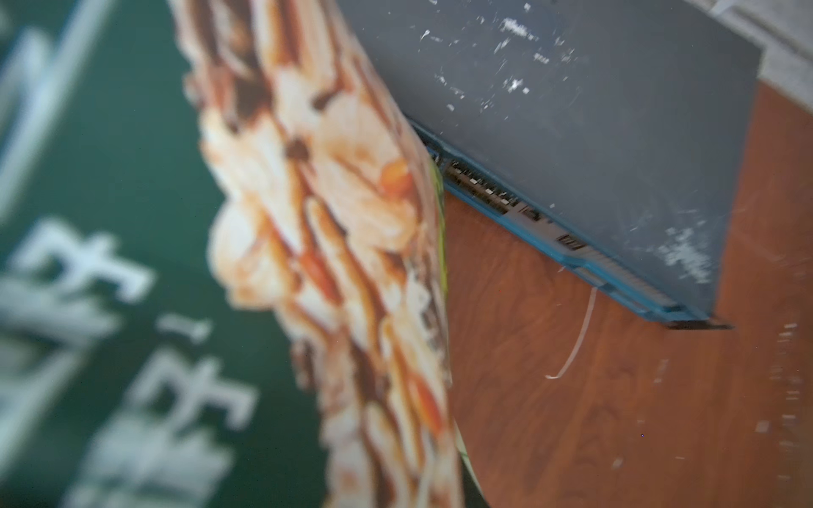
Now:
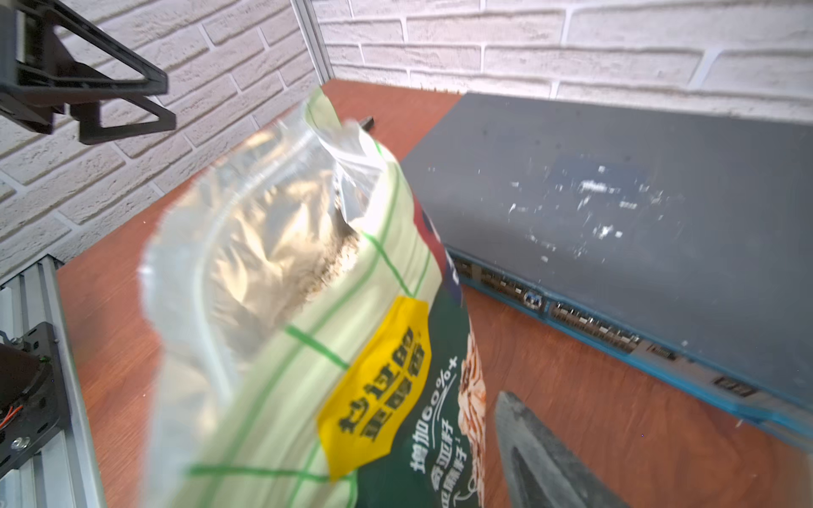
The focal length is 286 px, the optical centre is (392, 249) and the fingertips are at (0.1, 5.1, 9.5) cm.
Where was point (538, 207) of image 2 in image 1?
[454, 41]
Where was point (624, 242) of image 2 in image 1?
[528, 100]
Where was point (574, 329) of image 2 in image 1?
[462, 190]
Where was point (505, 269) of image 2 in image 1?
[407, 114]
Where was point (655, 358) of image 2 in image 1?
[522, 219]
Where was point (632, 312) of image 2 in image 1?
[519, 175]
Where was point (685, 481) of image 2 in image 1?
[516, 313]
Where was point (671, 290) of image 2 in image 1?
[553, 156]
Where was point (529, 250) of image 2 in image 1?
[436, 95]
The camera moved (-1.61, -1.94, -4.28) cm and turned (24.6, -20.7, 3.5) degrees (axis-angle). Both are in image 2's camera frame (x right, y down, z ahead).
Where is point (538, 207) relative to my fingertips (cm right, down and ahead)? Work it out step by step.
Same point in image 1: (454, 41)
Lens distortion: small, but non-square pixels can throw off triangulation
Depth: about 29.3 cm
Right of the camera: about 15.1 cm
Down from the camera: about -4.0 cm
Offset = (right, down, depth) - fingertips = (15.1, -4.0, 29.3) - (0.1, 5.1, 9.5) = (15.0, -9.1, 19.8) cm
Between the fingers? no
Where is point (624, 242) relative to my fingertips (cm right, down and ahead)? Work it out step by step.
Same point in image 1: (528, 100)
Lens distortion: small, but non-square pixels can throw off triangulation
Depth: about 24.7 cm
Right of the camera: about 20.2 cm
Down from the camera: about -0.6 cm
Offset = (right, down, depth) - fingertips = (20.2, -0.6, 24.7) - (0.1, 5.1, 9.5) = (20.1, -5.7, 15.2) cm
Between the fingers? no
